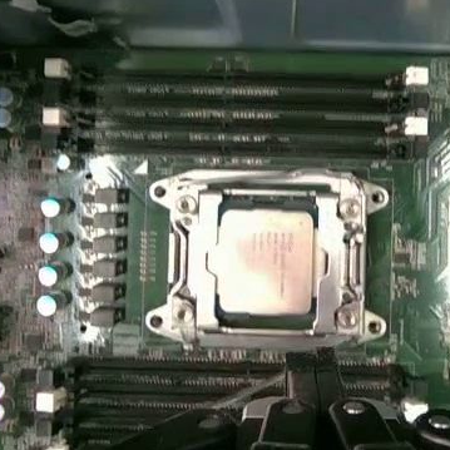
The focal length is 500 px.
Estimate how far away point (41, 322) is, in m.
0.214
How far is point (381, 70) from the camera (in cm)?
21.6
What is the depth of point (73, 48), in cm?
21.7
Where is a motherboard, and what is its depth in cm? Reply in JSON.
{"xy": [123, 228], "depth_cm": 21.5}
